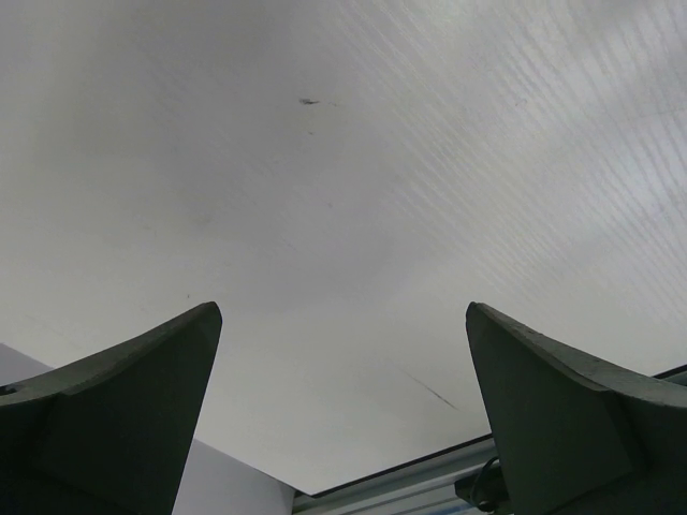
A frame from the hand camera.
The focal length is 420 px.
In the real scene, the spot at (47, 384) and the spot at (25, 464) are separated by 2.2 cm, point to point.
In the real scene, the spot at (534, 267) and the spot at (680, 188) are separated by 7.0 cm, point to point.
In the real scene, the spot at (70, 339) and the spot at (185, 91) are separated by 21.3 cm, point to point.
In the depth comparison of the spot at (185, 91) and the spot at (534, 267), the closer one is the spot at (185, 91).
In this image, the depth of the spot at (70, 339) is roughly 29.4 cm.
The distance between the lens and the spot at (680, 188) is 18.2 cm.
